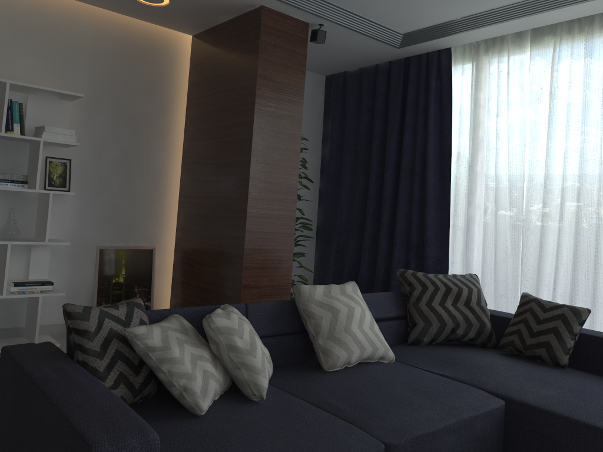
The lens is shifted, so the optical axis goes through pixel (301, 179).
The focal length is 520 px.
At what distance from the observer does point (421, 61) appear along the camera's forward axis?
4.67 m

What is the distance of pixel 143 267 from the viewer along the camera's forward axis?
14.4 feet

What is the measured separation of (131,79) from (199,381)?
3086 mm

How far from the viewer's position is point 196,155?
4.31m

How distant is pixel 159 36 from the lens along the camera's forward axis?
450cm

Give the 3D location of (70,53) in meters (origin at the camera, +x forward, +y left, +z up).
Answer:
(4.03, 1.79, 0.97)

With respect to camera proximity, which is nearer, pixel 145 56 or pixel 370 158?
pixel 145 56

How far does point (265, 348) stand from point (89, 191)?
97.1 inches

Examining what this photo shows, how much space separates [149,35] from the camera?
444cm

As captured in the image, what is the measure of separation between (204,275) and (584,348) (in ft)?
8.53

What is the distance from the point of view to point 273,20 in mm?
3845

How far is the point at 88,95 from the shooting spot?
4.11 meters

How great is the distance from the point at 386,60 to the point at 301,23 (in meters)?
1.19

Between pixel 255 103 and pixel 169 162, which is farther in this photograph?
pixel 169 162

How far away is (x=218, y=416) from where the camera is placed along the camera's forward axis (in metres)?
1.85

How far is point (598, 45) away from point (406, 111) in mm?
1590

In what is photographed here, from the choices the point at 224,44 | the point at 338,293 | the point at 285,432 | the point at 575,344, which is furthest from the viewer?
the point at 224,44

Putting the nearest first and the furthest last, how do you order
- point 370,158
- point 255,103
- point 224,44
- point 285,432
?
1. point 285,432
2. point 255,103
3. point 224,44
4. point 370,158

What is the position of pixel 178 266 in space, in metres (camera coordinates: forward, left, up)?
(4.37, 1.03, -0.73)

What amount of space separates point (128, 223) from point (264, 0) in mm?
2109

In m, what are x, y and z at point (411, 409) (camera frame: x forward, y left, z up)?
(2.09, -0.44, -0.92)

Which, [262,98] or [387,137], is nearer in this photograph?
[262,98]

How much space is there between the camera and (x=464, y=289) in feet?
10.8
